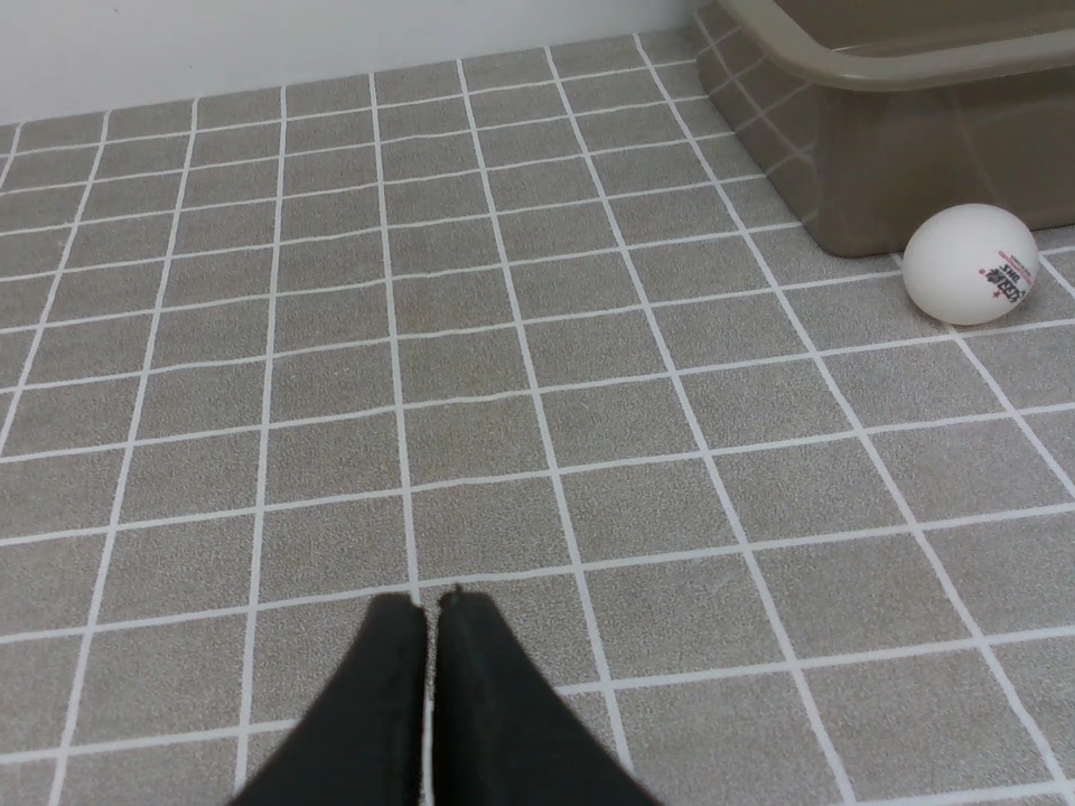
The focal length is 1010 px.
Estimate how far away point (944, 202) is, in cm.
37.3
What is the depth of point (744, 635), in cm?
26.9
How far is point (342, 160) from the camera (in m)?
0.483
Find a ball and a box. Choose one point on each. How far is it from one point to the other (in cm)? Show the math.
Ball: pixel (970, 264), depth ≈ 34.1 cm
Box: pixel (919, 144), depth ≈ 35.2 cm
Offset across the image ≈ 4.5 cm
Depth offset = 35.2 - 34.1 = 1.1 cm
Distance = sqrt(offset across the image^2 + depth offset^2) = sqrt(4.5^2 + 1.1^2) = 4.6 cm
